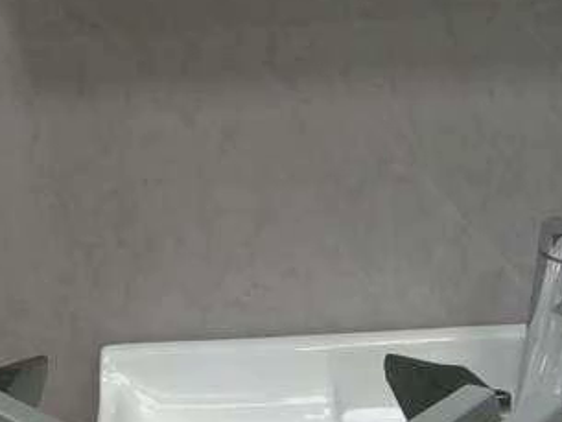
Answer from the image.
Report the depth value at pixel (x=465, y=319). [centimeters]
Close to 73.6 centimeters.
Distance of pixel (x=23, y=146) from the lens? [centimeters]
Depth: 62.1 centimeters.
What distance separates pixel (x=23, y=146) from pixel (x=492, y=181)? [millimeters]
Estimated: 432 millimeters.
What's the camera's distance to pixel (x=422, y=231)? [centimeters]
70.5 centimeters.
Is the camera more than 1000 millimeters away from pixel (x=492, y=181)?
no
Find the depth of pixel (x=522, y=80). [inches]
26.9 inches or so.
